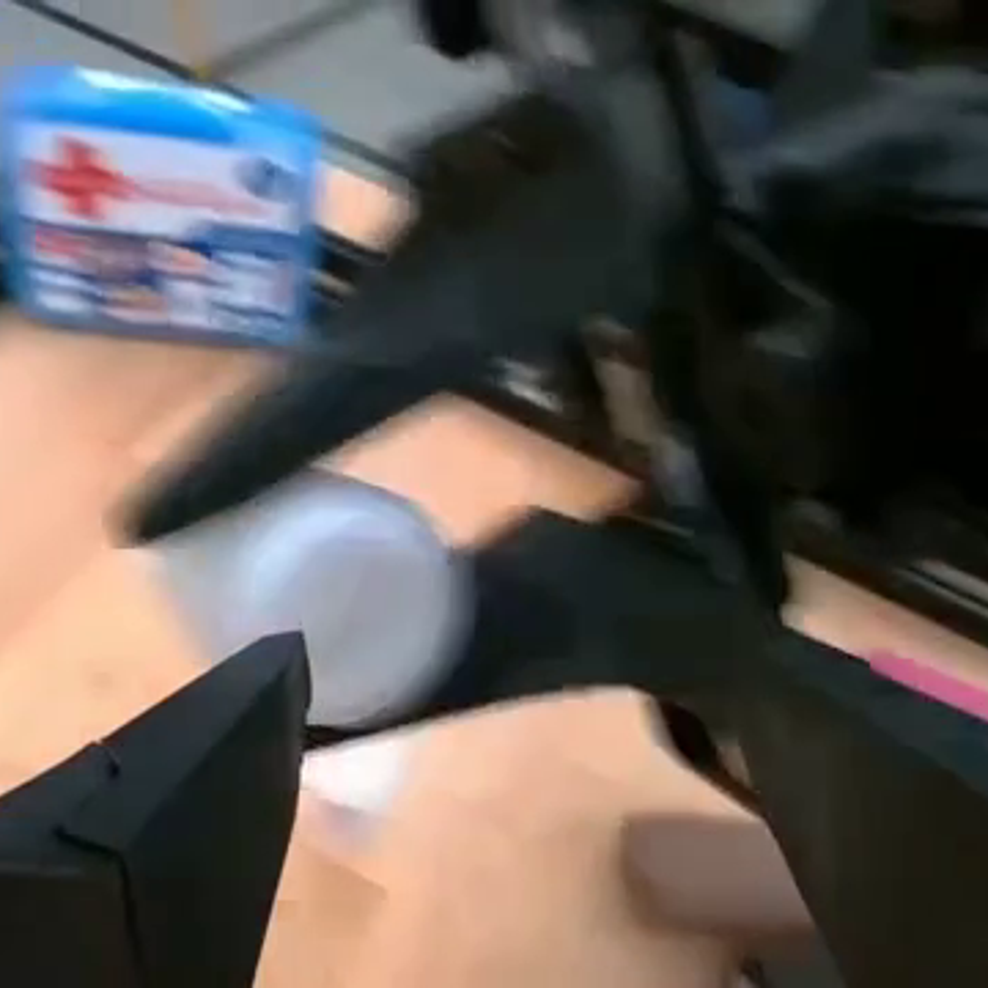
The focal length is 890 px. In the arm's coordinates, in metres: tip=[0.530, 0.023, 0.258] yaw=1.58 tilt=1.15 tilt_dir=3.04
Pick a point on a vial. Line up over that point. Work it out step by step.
Vial: pixel (322, 594)
Spot straight below the gripper: below the image
Offset right in the image ≈ -0.024 m
Offset up in the image ≈ 0.011 m
Image right, in the arm's axes = (cos(yaw), sin(yaw)) = (cos(1.58), sin(1.58)) = (-0.009, 1.000)
Image up, in the arm's axes = (-sin(yaw), cos(yaw)) = (-1.000, -0.009)
Move = offset right × image right + offset up × image up = -0.024 × (-0.009, 1.000) + 0.011 × (-1.000, -0.009) = (-0.011, -0.024) m
Goal = tip + move = (0.530, 0.023) + (-0.011, -0.024) = (0.519, -0.001) m
Distance to move = √((-0.011)² + (-0.024)²) = 0.026 m
Lined up to begin with (within 0.02 m)? 0.026 ≥ 0.02, so no
